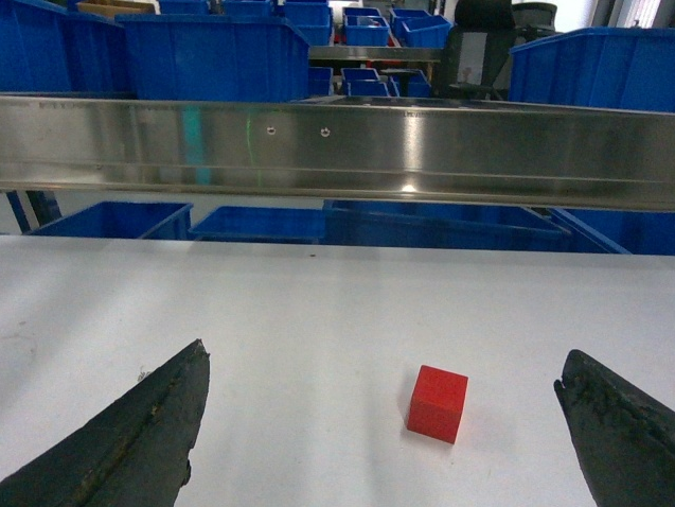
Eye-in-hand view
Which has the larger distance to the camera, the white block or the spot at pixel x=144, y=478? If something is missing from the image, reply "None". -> None
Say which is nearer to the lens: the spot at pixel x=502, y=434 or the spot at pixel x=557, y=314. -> spot at pixel x=502, y=434
